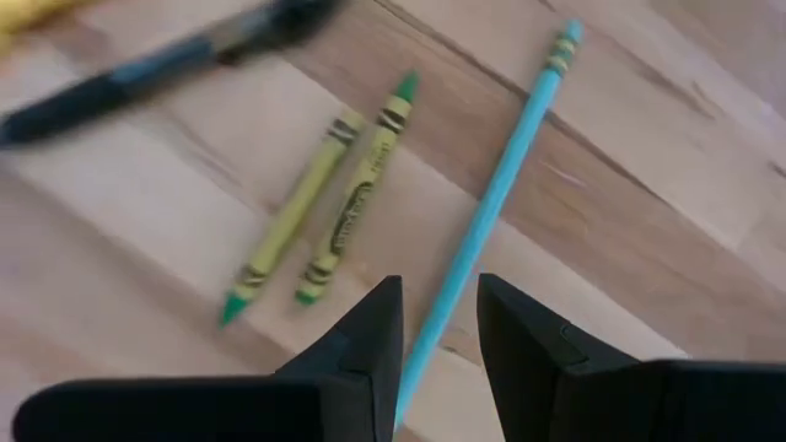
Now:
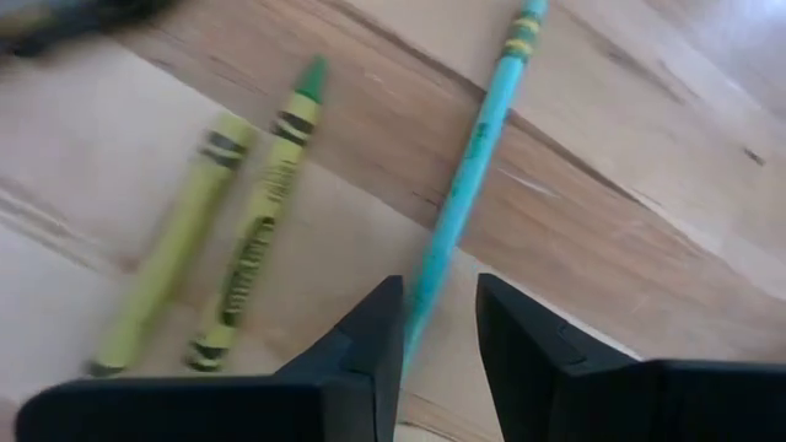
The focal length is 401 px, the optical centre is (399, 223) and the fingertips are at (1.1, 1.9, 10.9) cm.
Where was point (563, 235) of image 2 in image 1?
[593, 221]
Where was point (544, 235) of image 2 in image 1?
[577, 220]
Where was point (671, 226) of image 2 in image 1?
[692, 224]
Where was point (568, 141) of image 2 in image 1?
[601, 143]
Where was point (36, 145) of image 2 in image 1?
[225, 123]
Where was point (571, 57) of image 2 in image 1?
[607, 73]
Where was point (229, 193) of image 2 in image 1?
[343, 163]
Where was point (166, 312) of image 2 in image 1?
[294, 242]
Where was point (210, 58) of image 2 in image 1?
[340, 69]
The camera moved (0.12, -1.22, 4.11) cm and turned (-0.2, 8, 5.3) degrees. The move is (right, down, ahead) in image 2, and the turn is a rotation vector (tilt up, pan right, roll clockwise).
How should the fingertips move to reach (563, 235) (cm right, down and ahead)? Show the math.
Same point in image 1: (593, 221)
Lens distortion: small
With the camera's turn undone = (593, 221) rotated by (0.2, -8, -5.3) degrees = (527, 205)
Shift in x = 527 - 563 = -36 px
Pixels from centre = 527 - 399 = 128 px
Depth = (focal length · move right - pixels from centre · move ahead) / shift = (401 · 0.12 - 128 · 4.11) / (-36) = (48.12 - 526.08) / (-36) = -477.96 / (-36) = 13.3 cm
Right of the camera = (x - centre x) · depth / focal length = (563 - 399) · 13.3 / 401 = 5.4 cm
Down from the camera = (y - centre y) · depth / focal length = (235 - 223) · 13.3 / 401 = 0.4 cm
Offset = (right, down, depth) - fingertips = (5.4, 0.4, 13.3) - (1.1, 1.9, 10.9) = (4.3, -1.5, 2.4) cm
Would the fingertips close on that exact spot? no
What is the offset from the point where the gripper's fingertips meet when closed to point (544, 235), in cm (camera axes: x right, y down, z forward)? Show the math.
Same point in image 1: (577, 220)
Lens distortion: small
With the camera's turn undone = (577, 220) rotated by (0.2, -8, -5.3) degrees = (513, 206)
Shift in x = 513 - 544 = -31 px
Pixels from centre = 513 - 399 = 114 px
Depth = (focal length · move right - pixels from centre · move ahead) / shift = (401 · 0.12 - 114 · 4.11) / (-31) = (48.12 - 468.54) / (-31) = -420.42 / (-31) = 13.6 cm
Right of the camera = (x - centre x) · depth / focal length = (544 - 399) · 13.6 / 401 = 4.9 cm
Down from the camera = (y - centre y) · depth / focal length = (235 - 223) · 13.6 / 401 = 0.4 cm
Offset = (right, down, depth) - fingertips = (4.9, 0.4, 13.6) - (1.1, 1.9, 10.9) = (3.8, -1.5, 2.7) cm
Would the fingertips close on that exact spot? no
